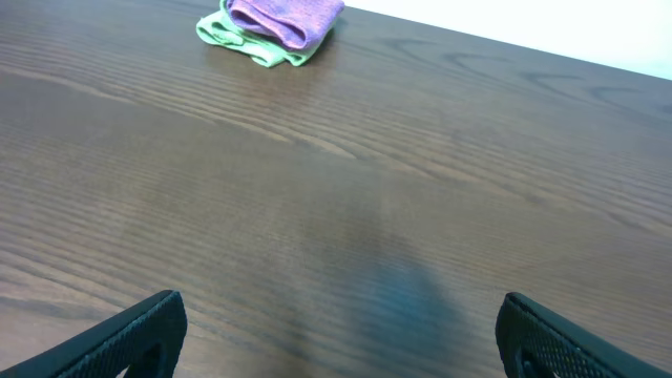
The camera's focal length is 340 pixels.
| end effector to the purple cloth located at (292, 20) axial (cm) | 34 |
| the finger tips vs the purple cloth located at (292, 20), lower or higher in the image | lower |
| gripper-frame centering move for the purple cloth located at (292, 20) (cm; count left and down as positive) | [5, -7] |
